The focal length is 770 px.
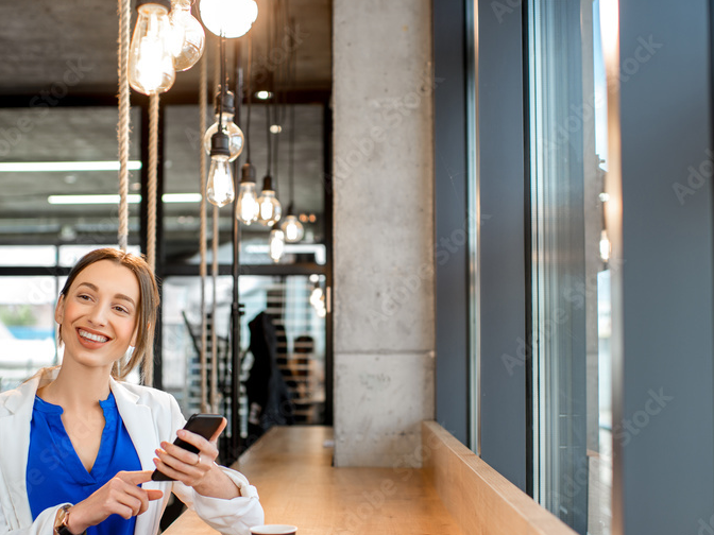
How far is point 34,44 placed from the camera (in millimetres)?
5769

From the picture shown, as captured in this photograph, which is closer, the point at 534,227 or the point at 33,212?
the point at 534,227

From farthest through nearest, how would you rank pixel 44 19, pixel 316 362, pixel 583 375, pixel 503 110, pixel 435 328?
pixel 316 362
pixel 44 19
pixel 435 328
pixel 503 110
pixel 583 375

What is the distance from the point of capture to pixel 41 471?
1.67 m

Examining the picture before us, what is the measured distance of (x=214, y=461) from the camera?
1.58 meters

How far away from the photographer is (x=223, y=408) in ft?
21.0

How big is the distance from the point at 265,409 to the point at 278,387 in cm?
20

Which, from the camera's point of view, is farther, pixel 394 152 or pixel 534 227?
pixel 394 152

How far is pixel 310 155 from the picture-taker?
25.3ft

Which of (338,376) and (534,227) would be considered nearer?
(534,227)

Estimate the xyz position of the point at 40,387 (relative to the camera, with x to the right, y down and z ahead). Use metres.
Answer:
(-0.78, 0.30, 1.84)

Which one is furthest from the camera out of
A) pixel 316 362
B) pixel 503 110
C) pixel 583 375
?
pixel 316 362

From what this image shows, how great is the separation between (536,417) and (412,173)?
1.20m

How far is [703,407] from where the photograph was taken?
1.07 m

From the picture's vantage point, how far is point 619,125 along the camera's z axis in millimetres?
1073

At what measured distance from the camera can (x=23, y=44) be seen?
227 inches

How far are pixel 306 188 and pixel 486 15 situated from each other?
632 centimetres

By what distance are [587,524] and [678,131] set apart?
102 cm

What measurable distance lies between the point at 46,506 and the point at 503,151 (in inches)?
61.6

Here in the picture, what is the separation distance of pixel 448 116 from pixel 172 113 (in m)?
4.30

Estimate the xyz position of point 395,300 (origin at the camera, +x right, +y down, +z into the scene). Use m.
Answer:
(0.15, 0.13, 3.09)

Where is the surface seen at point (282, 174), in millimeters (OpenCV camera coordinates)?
(-812, -1000, 8359)

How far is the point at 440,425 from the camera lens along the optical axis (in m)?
2.93
